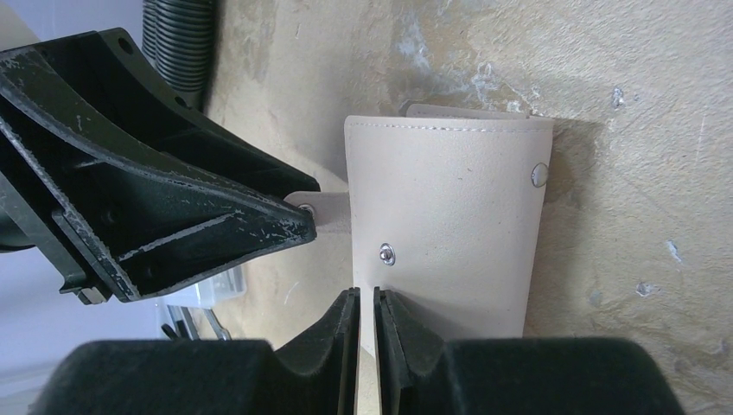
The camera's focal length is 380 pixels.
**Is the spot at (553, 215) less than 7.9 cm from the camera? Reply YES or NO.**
NO.

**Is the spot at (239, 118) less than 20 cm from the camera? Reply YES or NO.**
NO.

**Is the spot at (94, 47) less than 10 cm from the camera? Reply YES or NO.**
NO.

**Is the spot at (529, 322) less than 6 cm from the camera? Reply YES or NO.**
NO.

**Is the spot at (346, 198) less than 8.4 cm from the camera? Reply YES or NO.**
NO.

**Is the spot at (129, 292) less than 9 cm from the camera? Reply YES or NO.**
NO.

